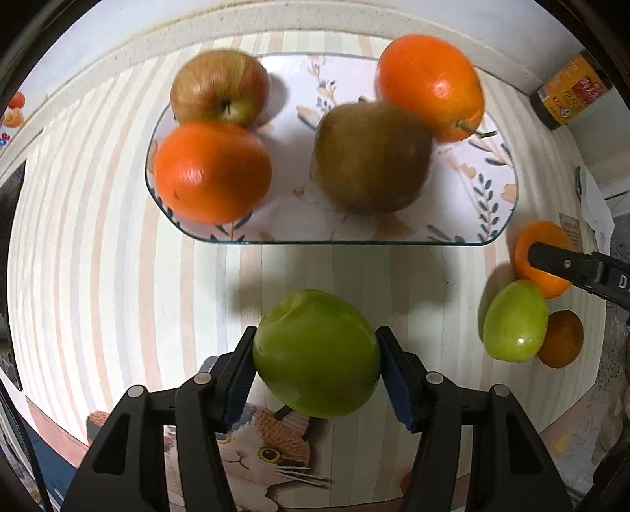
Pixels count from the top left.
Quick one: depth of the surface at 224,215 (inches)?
About 4.1 in
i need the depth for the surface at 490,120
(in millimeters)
About 138 mm
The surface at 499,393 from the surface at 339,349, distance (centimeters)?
About 6.3 cm
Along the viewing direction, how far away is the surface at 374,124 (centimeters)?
About 8.8 cm
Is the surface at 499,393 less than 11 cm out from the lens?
Yep
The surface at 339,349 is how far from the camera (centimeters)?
About 8.4 cm
